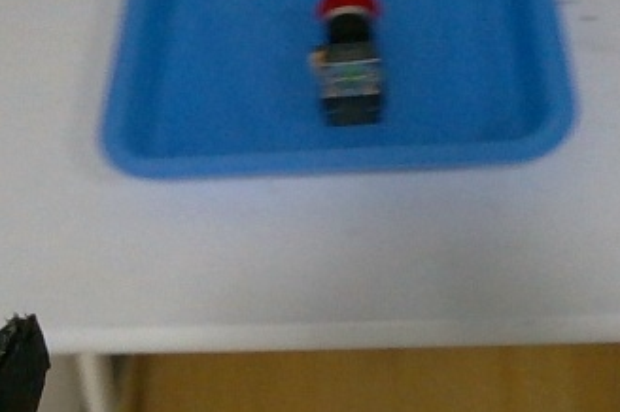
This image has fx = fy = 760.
Should the end effector go left or right so it's aligned with the blue tray seen at [214, 85]?
Left.
How far in the gripper's pointing direction does the blue tray seen at [214, 85] lie beyond the fingertips?
356 millimeters.
